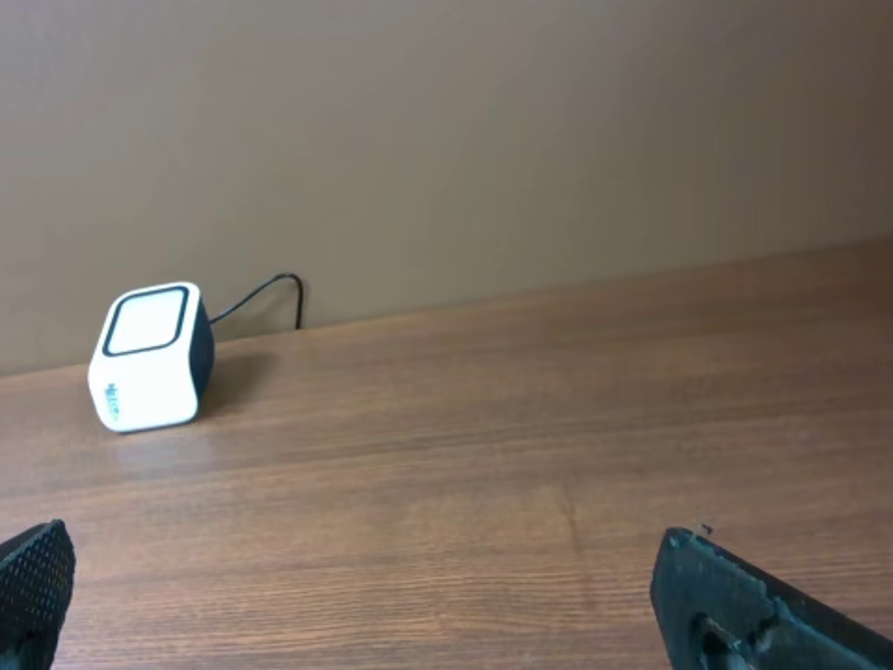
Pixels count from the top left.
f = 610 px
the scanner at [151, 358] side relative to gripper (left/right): left
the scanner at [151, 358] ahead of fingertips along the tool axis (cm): 37
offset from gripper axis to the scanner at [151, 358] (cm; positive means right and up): -18, -16
